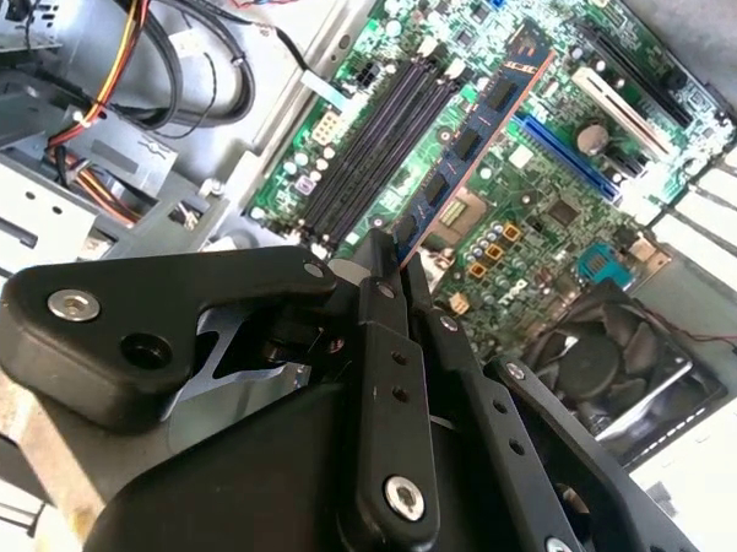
In this photo, of the surface at <610, 509> and the surface at <167, 226>, the more distant one is the surface at <167, 226>.
The camera sees the surface at <269, 333> at a depth of 10.8cm.
The picture puts the surface at <422, 297> at a depth of 13.3cm.
From the viewpoint of this photo, the surface at <237, 236> is 36.1cm away.
